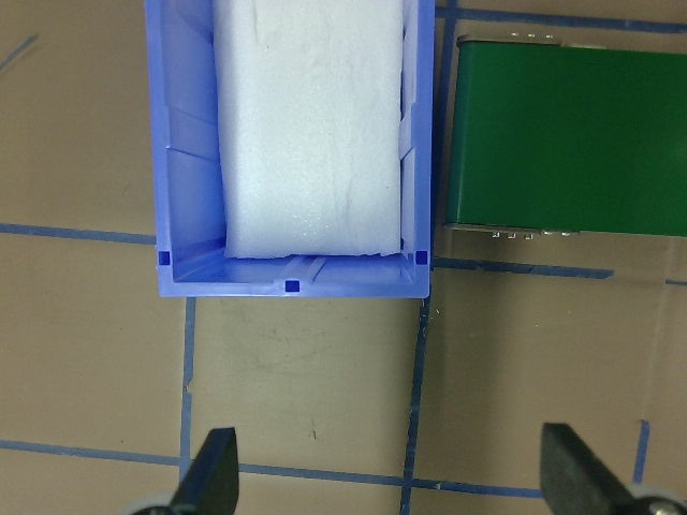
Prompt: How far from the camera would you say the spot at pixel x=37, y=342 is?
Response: Roughly 51.8 cm.

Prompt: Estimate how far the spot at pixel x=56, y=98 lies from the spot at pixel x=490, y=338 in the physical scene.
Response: Roughly 49.3 cm.

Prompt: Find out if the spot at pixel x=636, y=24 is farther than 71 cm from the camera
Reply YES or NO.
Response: NO.

